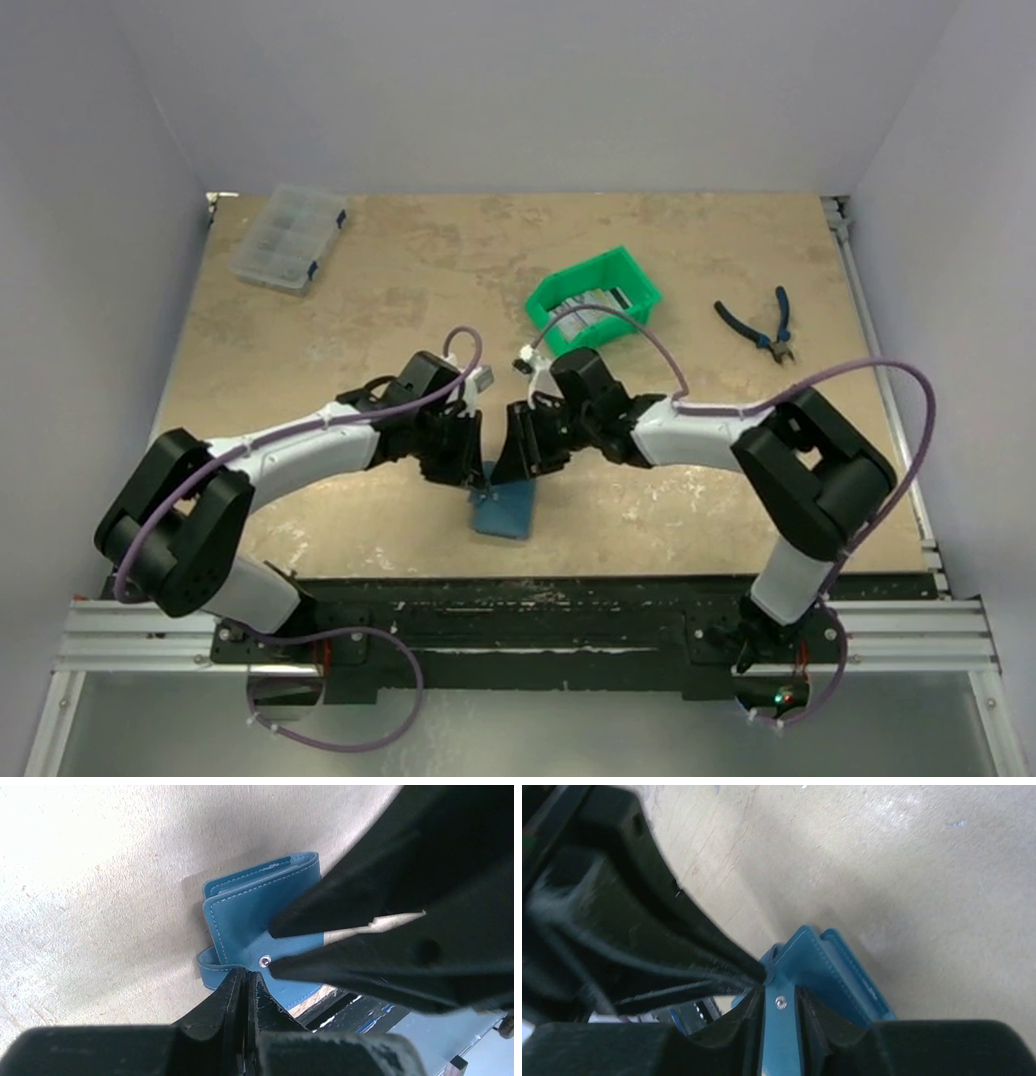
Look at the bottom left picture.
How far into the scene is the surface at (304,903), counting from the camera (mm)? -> 122 mm.
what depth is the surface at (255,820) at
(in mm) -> That's 145 mm.
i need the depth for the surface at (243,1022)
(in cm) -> The depth is 9.2 cm.
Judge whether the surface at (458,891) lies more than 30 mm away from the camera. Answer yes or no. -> Yes.
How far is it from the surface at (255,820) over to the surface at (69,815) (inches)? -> It's about 3.4 in.
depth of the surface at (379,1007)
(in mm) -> 320 mm, roughly.
